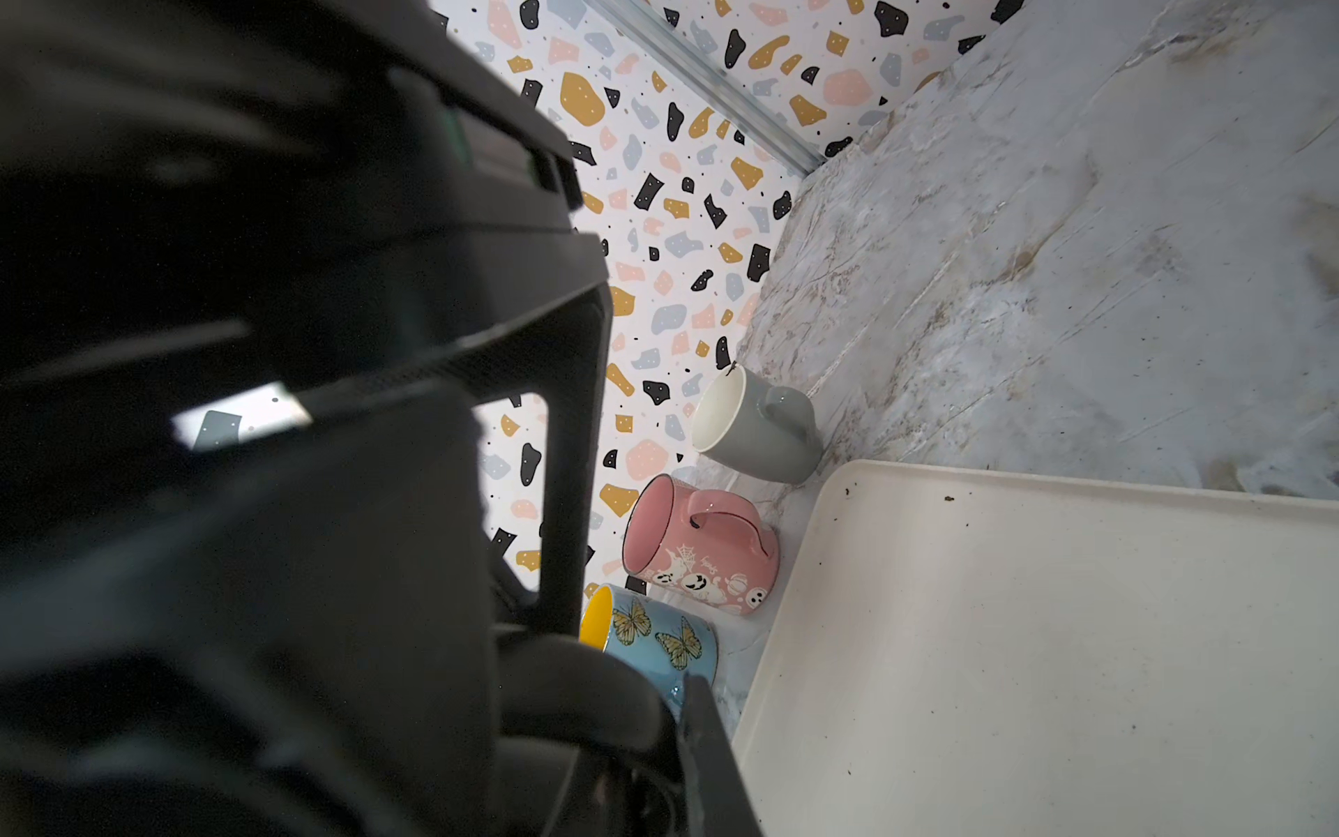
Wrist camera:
| the grey mug width | 8 cm. |
| the grey mug long side | 12 cm. |
